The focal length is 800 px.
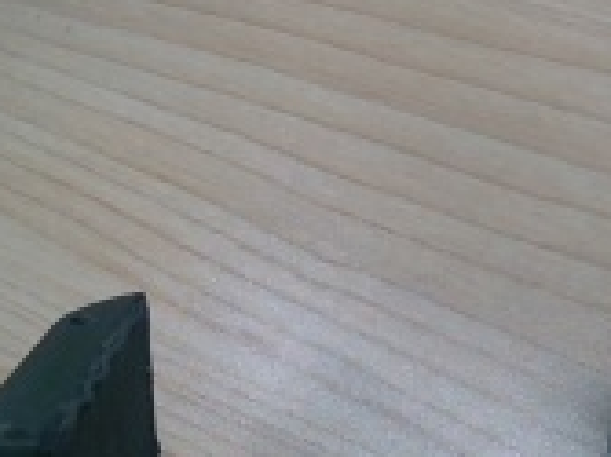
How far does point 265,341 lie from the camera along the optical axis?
0.421 feet

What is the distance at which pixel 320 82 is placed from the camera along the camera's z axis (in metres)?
0.164

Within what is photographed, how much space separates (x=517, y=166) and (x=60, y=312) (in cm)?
8.5

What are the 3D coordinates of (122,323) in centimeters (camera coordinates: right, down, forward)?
(-2.1, 1.1, 9.0)

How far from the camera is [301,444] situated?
11.6cm

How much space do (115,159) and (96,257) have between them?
25 millimetres

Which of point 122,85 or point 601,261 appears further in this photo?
point 122,85

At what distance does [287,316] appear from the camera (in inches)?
5.14

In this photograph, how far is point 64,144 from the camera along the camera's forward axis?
6.74 inches

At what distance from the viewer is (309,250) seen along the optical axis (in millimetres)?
138

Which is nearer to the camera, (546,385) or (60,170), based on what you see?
(546,385)

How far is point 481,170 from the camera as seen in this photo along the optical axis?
140 mm

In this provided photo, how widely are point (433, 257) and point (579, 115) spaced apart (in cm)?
3.9

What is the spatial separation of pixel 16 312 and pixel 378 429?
0.237 ft

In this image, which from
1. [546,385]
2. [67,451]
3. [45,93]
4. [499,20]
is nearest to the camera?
[67,451]

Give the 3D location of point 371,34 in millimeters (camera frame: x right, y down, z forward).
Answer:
(14, -40, 169)

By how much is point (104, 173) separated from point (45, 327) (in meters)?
0.036

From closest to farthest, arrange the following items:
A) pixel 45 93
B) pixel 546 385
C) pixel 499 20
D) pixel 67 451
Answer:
pixel 67 451 → pixel 546 385 → pixel 499 20 → pixel 45 93

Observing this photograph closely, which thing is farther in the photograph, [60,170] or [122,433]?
[60,170]

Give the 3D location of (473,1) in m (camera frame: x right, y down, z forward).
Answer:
(0.035, -0.046, 0.167)

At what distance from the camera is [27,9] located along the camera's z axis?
0.681 feet

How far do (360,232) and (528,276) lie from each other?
3.0 centimetres

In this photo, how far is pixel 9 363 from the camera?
0.138 metres
